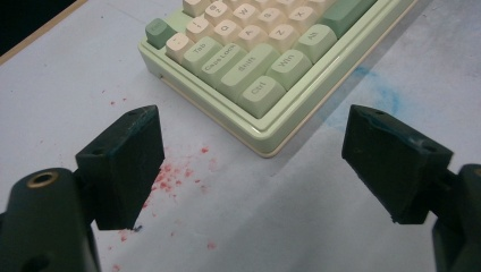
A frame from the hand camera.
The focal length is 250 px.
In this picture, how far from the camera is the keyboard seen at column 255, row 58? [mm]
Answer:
Approximately 145 millimetres
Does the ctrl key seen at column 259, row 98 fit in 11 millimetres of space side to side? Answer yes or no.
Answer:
No
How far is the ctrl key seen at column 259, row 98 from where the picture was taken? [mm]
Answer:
Approximately 130 millimetres
